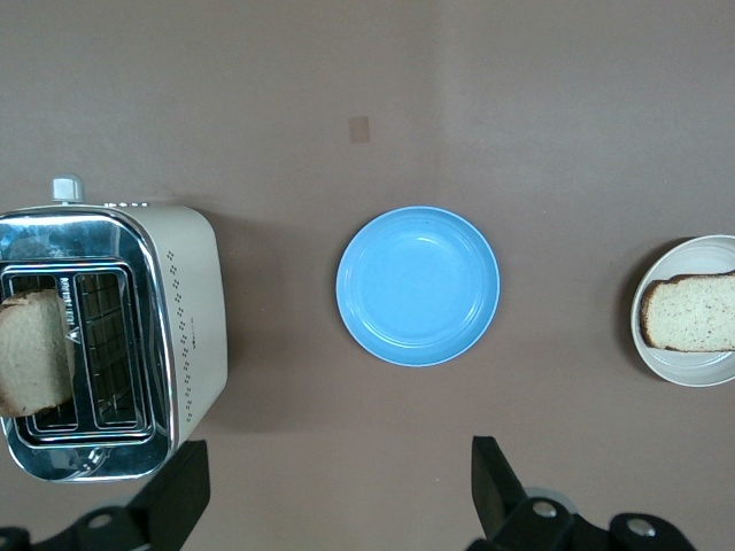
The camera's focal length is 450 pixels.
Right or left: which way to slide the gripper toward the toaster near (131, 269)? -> left
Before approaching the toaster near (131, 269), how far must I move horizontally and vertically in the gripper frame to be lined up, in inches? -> left 7.4 inches, then up 2.1 inches
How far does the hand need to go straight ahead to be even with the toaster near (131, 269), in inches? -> 8.1 inches
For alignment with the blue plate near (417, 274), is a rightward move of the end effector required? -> yes
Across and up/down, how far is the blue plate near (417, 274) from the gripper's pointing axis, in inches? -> right 2.6 inches, then up 1.4 inches
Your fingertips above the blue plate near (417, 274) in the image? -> no
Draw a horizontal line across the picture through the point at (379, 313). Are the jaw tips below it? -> yes
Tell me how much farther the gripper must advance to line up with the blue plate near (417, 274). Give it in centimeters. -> 39.0 centimeters
